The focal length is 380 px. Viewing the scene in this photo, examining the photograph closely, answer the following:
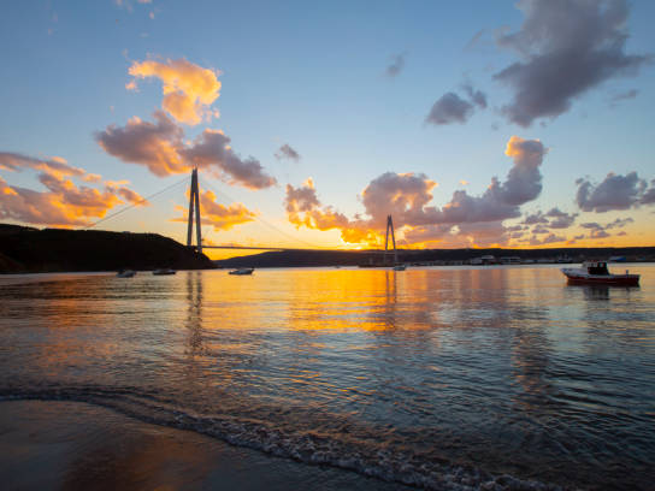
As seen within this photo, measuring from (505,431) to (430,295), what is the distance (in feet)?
89.7

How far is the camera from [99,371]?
28.3 feet

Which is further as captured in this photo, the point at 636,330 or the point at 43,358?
the point at 636,330

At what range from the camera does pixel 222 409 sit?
6.21 m

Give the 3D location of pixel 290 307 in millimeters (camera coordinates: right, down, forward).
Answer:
(-2314, 3950, 23654)

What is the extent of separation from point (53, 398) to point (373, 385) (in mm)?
5993

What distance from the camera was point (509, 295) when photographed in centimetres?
3085

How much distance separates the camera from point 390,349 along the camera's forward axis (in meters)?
11.1

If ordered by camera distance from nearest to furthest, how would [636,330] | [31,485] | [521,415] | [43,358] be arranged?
[31,485]
[521,415]
[43,358]
[636,330]

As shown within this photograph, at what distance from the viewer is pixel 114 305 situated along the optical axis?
25.1 m

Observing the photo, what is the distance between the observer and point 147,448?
487 cm

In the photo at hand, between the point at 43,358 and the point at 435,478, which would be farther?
the point at 43,358

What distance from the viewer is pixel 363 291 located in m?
38.7

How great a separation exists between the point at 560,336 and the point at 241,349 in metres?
10.8

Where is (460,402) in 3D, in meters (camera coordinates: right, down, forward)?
(2.31, 2.74, 6.59)

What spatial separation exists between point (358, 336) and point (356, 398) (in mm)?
6618

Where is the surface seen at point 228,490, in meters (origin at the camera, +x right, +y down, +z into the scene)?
(-1.04, 2.57, 3.92)

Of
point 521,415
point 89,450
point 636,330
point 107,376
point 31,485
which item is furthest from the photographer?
point 636,330

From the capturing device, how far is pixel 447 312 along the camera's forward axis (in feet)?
66.0

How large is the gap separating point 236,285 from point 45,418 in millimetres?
47985

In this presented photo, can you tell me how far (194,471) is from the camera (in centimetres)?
434

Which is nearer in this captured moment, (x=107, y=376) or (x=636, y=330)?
(x=107, y=376)

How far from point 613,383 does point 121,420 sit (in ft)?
30.4
